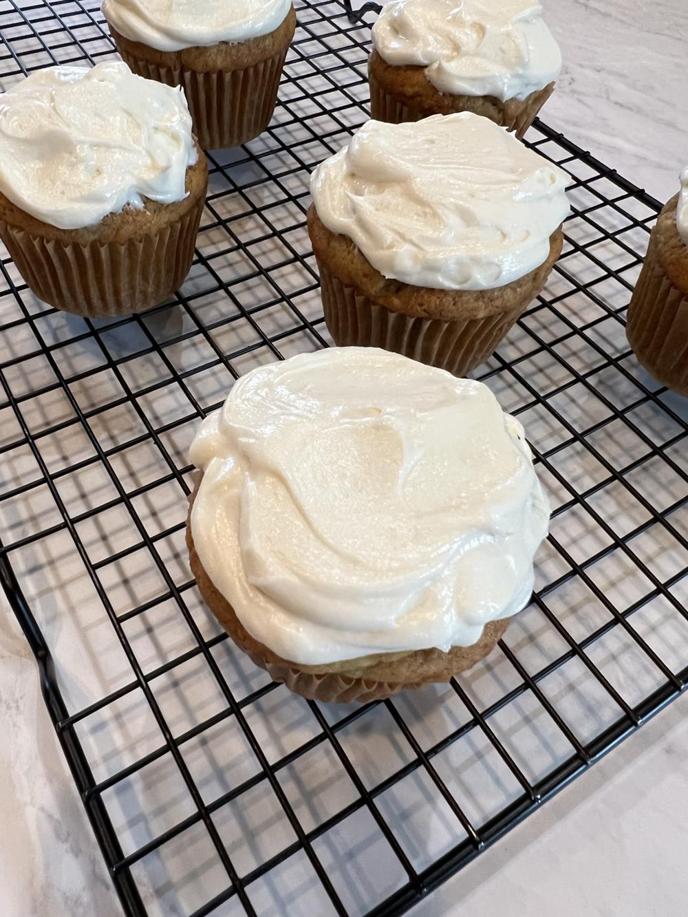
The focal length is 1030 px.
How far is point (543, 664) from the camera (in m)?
0.228
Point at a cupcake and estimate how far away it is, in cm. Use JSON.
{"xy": [362, 521], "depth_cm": 19.1}
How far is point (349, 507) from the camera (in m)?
0.192
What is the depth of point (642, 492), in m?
0.261
